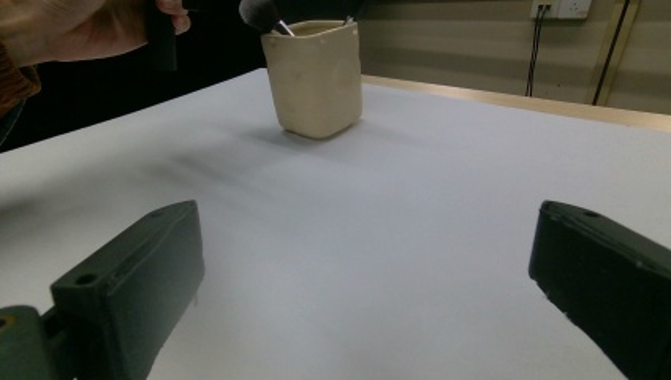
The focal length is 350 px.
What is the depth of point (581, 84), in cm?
123.7
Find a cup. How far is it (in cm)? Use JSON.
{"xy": [314, 62], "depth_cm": 32.5}
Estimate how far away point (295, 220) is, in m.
0.263
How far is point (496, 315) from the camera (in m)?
0.178
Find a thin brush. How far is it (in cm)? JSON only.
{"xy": [271, 21], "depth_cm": 34.3}
